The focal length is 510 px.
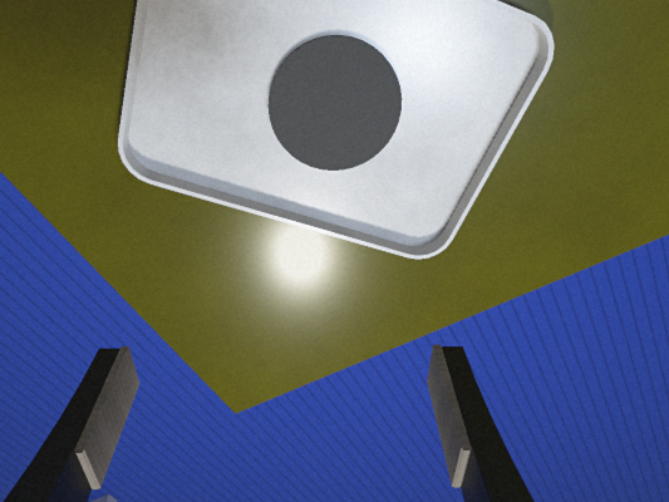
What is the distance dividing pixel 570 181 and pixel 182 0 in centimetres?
29.8

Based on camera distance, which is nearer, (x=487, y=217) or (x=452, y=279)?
(x=487, y=217)

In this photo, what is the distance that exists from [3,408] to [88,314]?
1.625ft

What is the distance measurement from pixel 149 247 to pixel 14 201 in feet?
3.141

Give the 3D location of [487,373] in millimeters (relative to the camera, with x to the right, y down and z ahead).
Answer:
(455, 365, 1526)

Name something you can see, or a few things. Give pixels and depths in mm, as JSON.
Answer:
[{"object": "tray", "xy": [235, 57], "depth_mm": 326}, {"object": "coaster", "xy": [334, 103], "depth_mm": 341}]

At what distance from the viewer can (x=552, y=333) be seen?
1.455m

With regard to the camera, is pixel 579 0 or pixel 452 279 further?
pixel 452 279

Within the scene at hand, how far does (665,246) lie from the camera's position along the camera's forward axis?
131.9cm

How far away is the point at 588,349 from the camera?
4.910ft

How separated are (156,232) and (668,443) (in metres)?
1.974

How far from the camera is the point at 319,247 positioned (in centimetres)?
40.9

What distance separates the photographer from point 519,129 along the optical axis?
1.203ft

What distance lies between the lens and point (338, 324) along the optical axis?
452mm

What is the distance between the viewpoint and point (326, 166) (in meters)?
0.365

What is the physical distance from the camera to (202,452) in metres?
1.652

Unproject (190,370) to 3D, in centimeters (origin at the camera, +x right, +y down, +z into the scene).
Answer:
(-41.9, 34.8, 145.5)

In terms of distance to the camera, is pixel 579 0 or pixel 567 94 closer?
pixel 579 0
